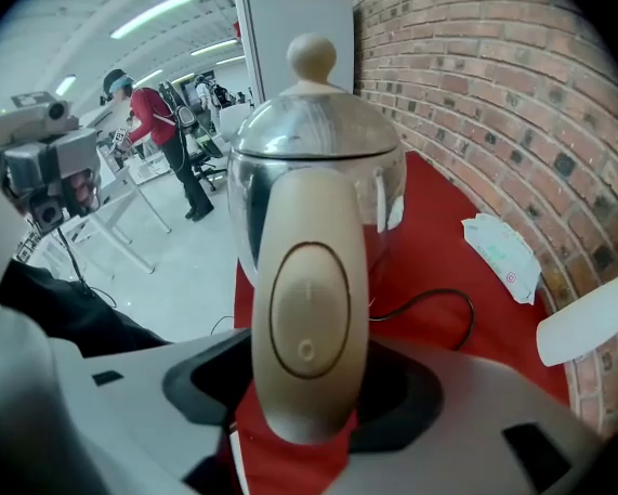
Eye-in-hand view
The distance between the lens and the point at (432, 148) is 45.3 cm.
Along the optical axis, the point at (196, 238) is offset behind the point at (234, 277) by 21.3 cm.
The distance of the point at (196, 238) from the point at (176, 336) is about 85.4 cm.
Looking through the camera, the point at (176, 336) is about 78.9 cm away.
